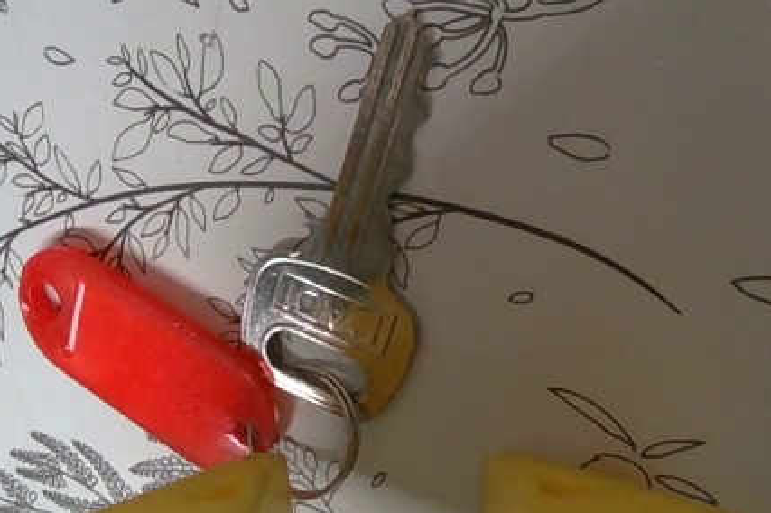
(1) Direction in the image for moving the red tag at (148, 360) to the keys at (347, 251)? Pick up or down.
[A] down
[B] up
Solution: B
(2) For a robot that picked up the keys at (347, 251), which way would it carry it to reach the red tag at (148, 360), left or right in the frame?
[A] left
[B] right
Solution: A
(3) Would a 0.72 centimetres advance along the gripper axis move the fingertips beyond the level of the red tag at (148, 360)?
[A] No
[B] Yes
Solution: A
